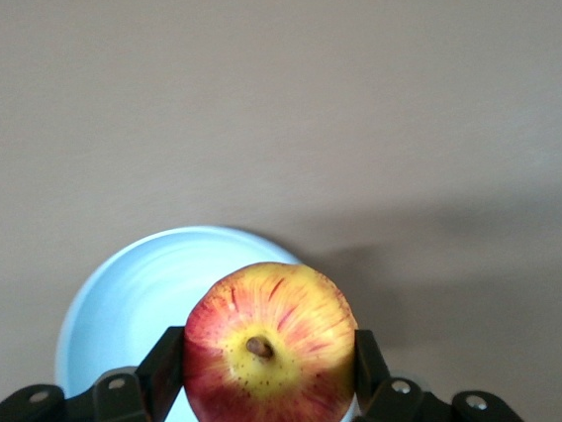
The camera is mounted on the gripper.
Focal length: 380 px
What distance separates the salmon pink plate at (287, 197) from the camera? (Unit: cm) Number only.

no salmon pink plate visible

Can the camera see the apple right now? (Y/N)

Y

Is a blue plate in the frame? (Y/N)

Y

